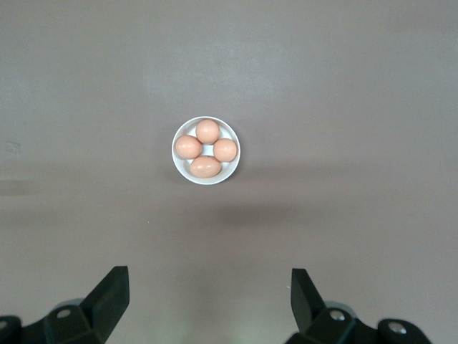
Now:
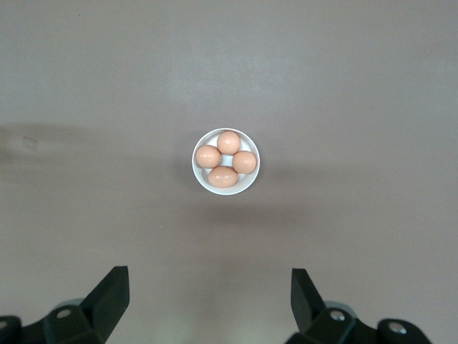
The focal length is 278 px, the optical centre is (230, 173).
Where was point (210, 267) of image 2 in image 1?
[202, 260]
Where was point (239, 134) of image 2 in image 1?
[217, 122]
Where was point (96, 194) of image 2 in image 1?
[82, 194]
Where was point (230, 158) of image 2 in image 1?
[211, 147]
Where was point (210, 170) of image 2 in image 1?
[191, 160]
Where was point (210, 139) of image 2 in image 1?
[190, 129]
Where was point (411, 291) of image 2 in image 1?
[408, 271]
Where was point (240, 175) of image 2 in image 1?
[223, 164]
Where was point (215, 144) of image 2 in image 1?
[194, 133]
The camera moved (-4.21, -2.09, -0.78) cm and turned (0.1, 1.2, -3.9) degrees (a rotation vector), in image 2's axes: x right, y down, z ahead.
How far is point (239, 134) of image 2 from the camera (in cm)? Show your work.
Same point in image 1: (217, 122)
Lens distortion: small
Without the rotation = (217, 122) rotated by (-0.1, -1.2, 3.9) degrees = (215, 121)
Disparity in x = 215 - 239 = -24 px
Pixels from centre = 215 - 230 = -15 px
Depth = (focal length * move right - pixels from centre * move ahead) / disparity = (278 * (-4.21) - (-15) * (-0.78)) / (-24) = (-1170.38 - 11.7) / (-24) = -1182.08 / (-24) = 49.3 cm
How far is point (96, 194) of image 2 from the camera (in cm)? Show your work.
Same point in image 1: (82, 194)
Lens distortion: small
Without the rotation = (82, 194) rotated by (-0.1, -1.2, 3.9) degrees = (73, 184)
Disparity in x = 73 - 96 = -23 px
Pixels from centre = 73 - 230 = -157 px
Depth = (focal length * move right - pixels from centre * move ahead) / disparity = (278 * (-4.21) - (-157) * (-0.78)) / (-23) = (-1170.38 - 122.46) / (-23) = -1292.84 / (-23) = 56.2 cm
